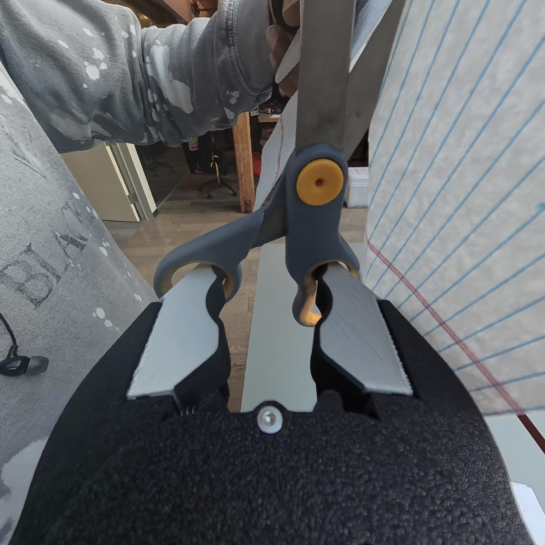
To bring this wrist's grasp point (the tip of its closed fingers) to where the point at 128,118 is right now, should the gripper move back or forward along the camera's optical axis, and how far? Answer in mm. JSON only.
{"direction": "forward", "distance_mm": 148}

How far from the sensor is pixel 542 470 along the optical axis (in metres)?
0.41

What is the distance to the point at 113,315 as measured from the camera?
0.22 metres

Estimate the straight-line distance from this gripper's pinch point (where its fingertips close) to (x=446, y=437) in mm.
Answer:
120

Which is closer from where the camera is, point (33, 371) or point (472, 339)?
point (472, 339)

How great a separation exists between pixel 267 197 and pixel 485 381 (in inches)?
4.53

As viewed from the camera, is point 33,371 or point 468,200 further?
point 33,371

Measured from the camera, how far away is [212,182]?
12.930ft

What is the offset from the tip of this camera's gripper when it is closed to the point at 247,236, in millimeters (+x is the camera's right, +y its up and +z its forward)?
(-11, 1, -55)

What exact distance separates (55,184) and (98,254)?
0.219 ft

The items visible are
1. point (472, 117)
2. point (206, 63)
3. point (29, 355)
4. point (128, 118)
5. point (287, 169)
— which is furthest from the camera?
point (128, 118)

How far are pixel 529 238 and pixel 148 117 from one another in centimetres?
39.8

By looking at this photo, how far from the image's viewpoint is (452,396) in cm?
6.0

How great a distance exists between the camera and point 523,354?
0.207 feet

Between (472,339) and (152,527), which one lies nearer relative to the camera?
(152,527)

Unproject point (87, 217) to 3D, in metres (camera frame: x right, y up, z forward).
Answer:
(-0.183, 0.054, 0.226)

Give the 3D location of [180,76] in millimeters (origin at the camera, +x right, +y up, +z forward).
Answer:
(-111, 237, 277)

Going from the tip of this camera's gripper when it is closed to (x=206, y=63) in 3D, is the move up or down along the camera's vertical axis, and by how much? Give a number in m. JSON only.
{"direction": "up", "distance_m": 0.222}

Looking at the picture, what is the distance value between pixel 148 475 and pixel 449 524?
54 mm

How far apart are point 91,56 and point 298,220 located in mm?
334

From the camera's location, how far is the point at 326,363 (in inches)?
2.75

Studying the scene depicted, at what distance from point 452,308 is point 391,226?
1.43 inches

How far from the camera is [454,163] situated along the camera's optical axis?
6.8 cm

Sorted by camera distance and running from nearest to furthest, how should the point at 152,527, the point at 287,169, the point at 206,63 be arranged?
1. the point at 152,527
2. the point at 287,169
3. the point at 206,63

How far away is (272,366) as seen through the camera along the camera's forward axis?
57.5cm

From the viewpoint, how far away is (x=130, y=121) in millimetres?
303

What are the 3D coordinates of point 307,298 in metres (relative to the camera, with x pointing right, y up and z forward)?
(0.019, -0.014, 0.124)
